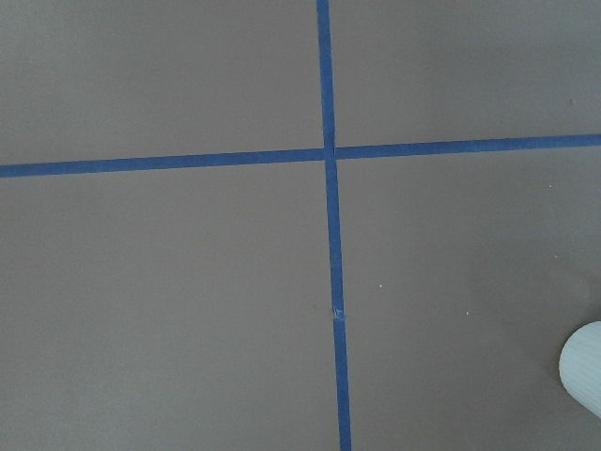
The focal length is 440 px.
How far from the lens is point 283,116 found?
357 millimetres

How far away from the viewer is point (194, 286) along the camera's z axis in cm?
36.3

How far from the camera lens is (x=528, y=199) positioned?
0.370 metres

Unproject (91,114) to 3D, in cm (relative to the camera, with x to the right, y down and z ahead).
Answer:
(-16.8, -9.2, 35.1)

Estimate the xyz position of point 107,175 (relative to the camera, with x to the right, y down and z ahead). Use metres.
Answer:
(-0.157, -0.043, 0.355)

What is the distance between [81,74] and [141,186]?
0.100 metres

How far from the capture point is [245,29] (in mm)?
351

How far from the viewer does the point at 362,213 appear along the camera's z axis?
365 mm

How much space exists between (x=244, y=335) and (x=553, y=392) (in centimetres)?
27.5

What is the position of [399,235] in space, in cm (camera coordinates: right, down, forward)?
(8.3, 0.6, 36.7)

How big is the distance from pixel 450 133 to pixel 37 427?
16.72 inches

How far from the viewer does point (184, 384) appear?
0.368 metres

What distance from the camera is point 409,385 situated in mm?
376

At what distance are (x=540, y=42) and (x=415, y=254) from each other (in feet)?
0.667

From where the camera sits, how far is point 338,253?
1.201ft

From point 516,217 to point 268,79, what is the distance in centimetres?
23.8

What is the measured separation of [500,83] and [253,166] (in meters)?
0.217

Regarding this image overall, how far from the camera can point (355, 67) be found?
0.357m
